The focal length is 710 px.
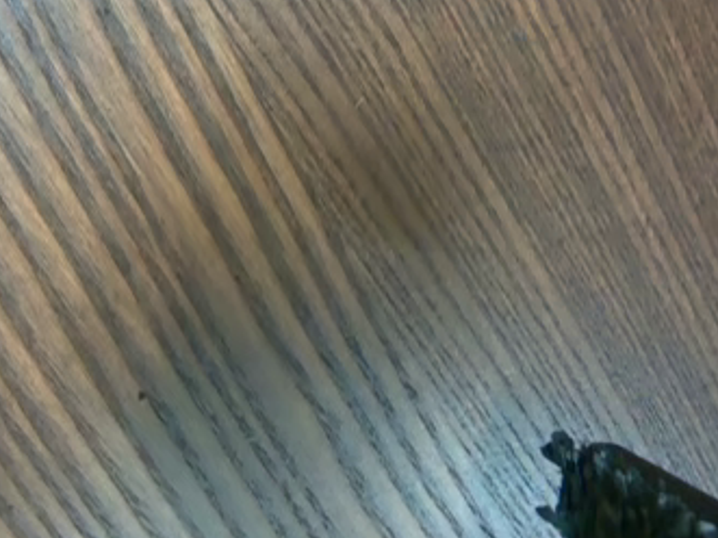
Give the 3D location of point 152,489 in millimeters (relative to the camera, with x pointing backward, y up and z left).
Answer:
(-135, -43, 40)

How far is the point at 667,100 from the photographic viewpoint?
0.410 feet

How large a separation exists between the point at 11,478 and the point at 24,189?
5.8cm

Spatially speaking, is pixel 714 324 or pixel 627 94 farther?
pixel 714 324

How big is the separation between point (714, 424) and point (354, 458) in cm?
7.2

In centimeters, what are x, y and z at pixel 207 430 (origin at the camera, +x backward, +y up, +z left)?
(-13.2, -3.0, 2.9)

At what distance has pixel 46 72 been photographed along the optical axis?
103 mm

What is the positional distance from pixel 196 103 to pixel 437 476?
0.283 feet

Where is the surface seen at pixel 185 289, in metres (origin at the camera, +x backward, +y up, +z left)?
(-0.121, -0.004, 0.031)

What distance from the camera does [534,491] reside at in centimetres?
15.1

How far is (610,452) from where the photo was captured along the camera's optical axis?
0.326ft

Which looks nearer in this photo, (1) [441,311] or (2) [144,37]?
(2) [144,37]

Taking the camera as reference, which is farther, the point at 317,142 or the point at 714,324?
the point at 714,324

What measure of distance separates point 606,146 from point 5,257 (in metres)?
0.104

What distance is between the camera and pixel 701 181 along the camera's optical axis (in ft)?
0.432

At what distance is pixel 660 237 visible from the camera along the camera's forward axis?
0.441 feet

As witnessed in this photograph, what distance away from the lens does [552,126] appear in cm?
12.3

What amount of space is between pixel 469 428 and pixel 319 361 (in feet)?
0.109

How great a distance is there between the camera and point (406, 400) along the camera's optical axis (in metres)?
0.137

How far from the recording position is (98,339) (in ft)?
0.397

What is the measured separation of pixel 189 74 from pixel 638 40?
73 millimetres
